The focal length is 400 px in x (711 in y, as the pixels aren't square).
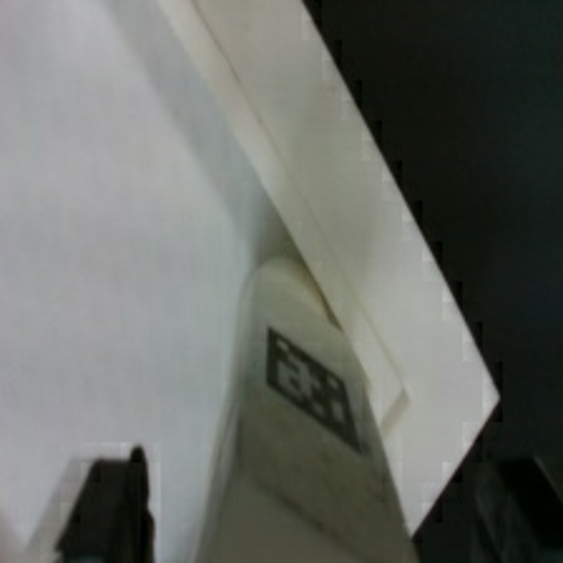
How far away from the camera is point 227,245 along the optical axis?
140 millimetres

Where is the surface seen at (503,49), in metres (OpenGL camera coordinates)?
(0.074, 0.044, -0.136)

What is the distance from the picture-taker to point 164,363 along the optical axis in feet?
0.476

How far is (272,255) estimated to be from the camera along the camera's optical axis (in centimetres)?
14.0

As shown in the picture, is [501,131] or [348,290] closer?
[348,290]

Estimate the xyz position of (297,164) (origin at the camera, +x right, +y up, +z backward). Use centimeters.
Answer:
(0.4, 1.8, -11.3)

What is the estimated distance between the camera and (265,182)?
0.114m

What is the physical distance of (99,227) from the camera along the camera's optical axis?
0.139 metres

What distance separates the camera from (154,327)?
0.144m

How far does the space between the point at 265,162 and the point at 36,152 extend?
8.2 cm

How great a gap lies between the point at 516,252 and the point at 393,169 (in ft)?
0.160

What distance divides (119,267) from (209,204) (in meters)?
0.035

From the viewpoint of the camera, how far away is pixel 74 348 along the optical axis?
0.473 ft

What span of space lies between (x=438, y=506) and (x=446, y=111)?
0.085 m

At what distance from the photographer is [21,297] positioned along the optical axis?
141 mm

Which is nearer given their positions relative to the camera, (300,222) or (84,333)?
(300,222)

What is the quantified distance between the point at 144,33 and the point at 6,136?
0.170 feet

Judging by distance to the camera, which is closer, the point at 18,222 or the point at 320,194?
the point at 320,194

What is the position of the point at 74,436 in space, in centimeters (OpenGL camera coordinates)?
(-7.9, -3.3, -14.8)

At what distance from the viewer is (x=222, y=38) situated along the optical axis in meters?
0.108

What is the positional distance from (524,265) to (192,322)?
0.121 meters
